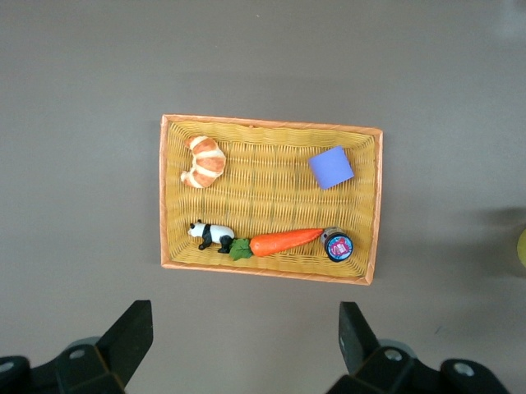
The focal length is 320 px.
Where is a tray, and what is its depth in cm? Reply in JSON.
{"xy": [271, 271], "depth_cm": 59.1}
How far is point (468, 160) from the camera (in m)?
0.610
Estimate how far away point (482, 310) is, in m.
0.640
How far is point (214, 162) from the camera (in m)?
0.583
